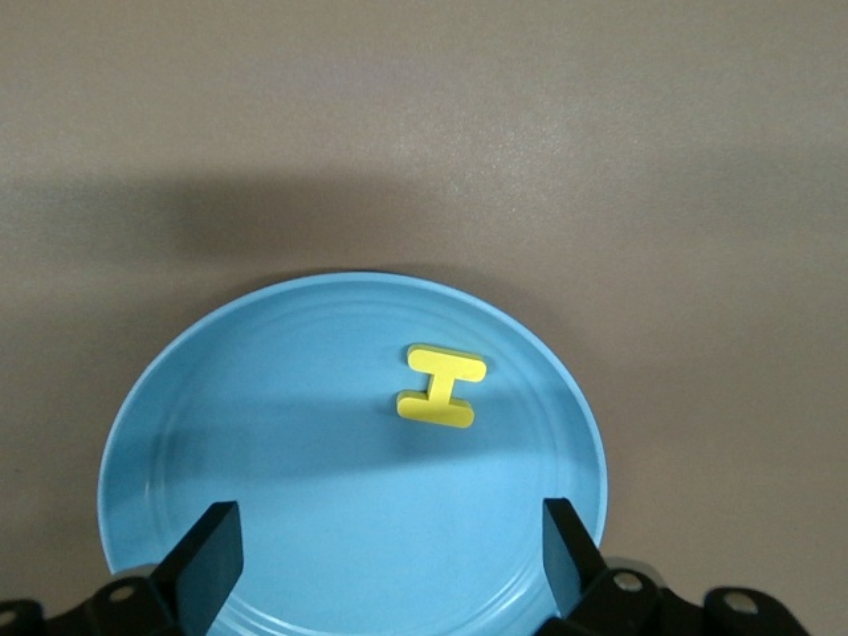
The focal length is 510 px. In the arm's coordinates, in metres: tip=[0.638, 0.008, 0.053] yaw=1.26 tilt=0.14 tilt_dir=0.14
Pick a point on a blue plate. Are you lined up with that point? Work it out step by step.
Blue plate: pixel (390, 524)
Going straight down, the gripper lands at: (392, 435)
Gap right in the image ≈ -0.001 m
Gap up in the image ≈ -0.041 m
Image right, in the arm's axes = (cos(yaw), sin(yaw)) = (cos(1.26), sin(1.26)) = (0.306, 0.952)
Image up, in the arm's axes = (-sin(yaw), cos(yaw)) = (-0.952, 0.306)
Move = gap right * image right + gap up * image up = -0.001 * (0.306, 0.952) + (-0.041) * (-0.952, 0.306) = (0.039, -0.013) m
Goal = tip + move = (0.638, 0.008) + (0.039, -0.013) = (0.677, -0.005) m
Distance to move = sqrt(0.039^2 + (-0.013)^2) = 0.041 m
Lined up (within 0.02 m)? 0.041 >= 0.02, so no
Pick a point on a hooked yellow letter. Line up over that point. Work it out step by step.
Hooked yellow letter: pixel (433, 407)
Going straight down, the gripper lands at: (392, 435)
Gap right in the image ≈ 0.018 m
Gap up in the image ≈ 0.014 m
Image right, in the arm's axes = (cos(yaw), sin(yaw)) = (cos(1.26), sin(1.26)) = (0.306, 0.952)
Image up, in the arm's axes = (-sin(yaw), cos(yaw)) = (-0.952, 0.306)
Move = gap right * image right + gap up * image up = 0.018 * (0.306, 0.952) + 0.014 * (-0.952, 0.306) = (-0.008, 0.021) m
Goal = tip + move = (0.638, 0.008) + (-0.008, 0.021) = (0.630, 0.029) m
Distance to move = sqrt((-0.008)^2 + 0.021^2) = 0.022 m
Lined up to begin with (within 0.02 m)? 0.022 >= 0.02, so no
